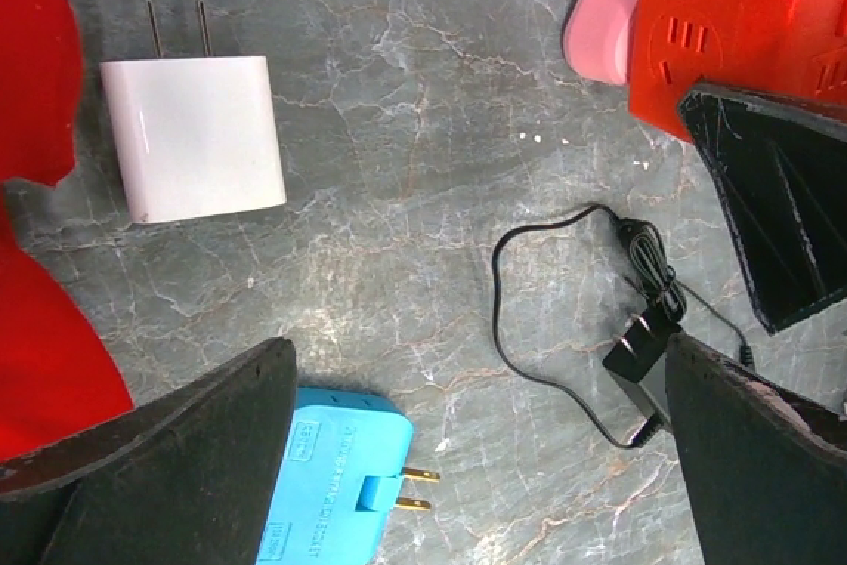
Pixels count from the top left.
Q: If the gripper's lateral error is its position minus the blue adapter's, with leftward positive in the camera view, is that error positive or negative?
A: negative
Q: Scanning upward from the bottom edge of the image, which of the white charger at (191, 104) or the blue adapter do you hit first?
A: the blue adapter
Q: To move the blue adapter onto the spot of the white charger by the shortest path, which way does it go in the image, right or left?
A: left
Q: In the camera image, does the white charger fail to be on the gripper's right?
A: yes
